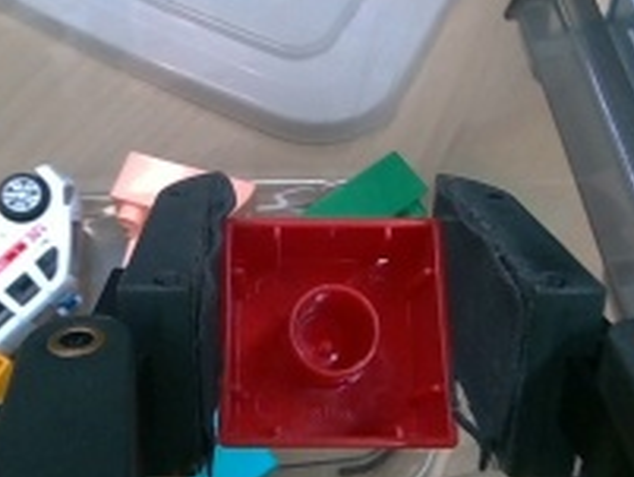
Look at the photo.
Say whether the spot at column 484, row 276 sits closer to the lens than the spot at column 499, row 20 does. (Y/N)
Y.

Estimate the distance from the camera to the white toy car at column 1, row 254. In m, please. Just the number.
0.214

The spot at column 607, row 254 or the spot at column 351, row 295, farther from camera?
spot at column 607, row 254

